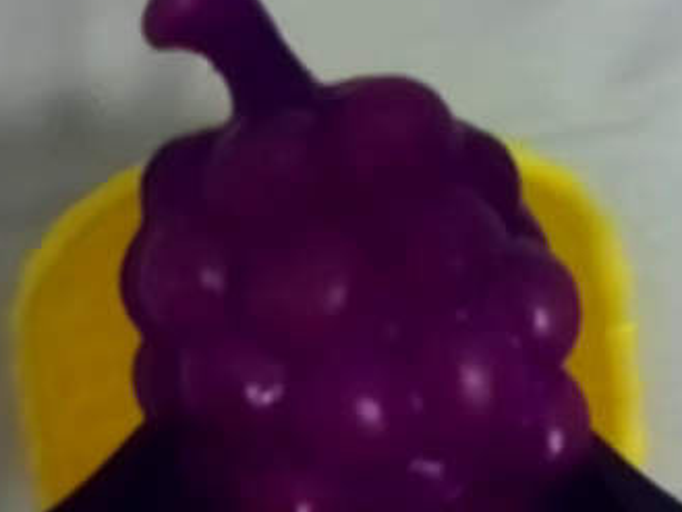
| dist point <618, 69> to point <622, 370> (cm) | 16.3 |
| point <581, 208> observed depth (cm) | 22.6 |
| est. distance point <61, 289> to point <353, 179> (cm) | 16.3 |
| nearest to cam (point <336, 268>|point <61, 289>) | point <336, 268> |
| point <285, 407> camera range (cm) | 10.2 |
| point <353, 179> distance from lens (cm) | 10.2 |
